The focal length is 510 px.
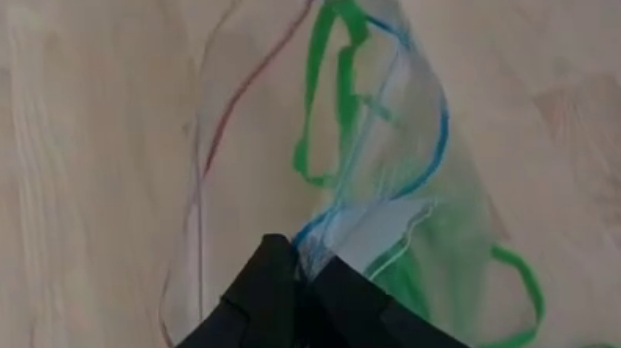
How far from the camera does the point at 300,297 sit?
0.08 m

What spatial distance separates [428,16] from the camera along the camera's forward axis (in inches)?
12.26

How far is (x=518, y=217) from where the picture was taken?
0.27 metres

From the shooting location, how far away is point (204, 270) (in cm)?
27.0

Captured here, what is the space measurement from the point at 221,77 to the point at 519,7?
0.588 ft

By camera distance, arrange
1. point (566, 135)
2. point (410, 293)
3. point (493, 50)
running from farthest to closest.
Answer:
point (493, 50), point (566, 135), point (410, 293)

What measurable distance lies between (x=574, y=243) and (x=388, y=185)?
0.09 m

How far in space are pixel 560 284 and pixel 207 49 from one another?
23.5cm

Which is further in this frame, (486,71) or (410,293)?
(486,71)

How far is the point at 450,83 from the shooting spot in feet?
0.97

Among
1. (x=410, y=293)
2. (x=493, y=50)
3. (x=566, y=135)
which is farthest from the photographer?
(x=493, y=50)

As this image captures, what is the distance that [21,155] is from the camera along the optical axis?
1.011ft

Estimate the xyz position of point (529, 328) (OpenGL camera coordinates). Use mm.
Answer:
(100, -71, -246)

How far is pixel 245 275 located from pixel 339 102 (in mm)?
223

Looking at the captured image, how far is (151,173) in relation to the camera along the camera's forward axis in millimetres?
294

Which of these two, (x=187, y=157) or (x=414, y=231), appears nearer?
(x=414, y=231)

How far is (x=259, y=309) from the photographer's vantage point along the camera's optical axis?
0.07 meters

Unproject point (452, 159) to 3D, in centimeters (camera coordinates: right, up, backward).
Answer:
(7.4, 0.8, -27.9)

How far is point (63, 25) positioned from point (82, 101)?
0.225ft

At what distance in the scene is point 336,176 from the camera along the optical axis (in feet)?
0.92

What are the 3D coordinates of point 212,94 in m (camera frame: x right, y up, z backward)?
(-0.061, 0.049, -0.308)

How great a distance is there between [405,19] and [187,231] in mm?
180
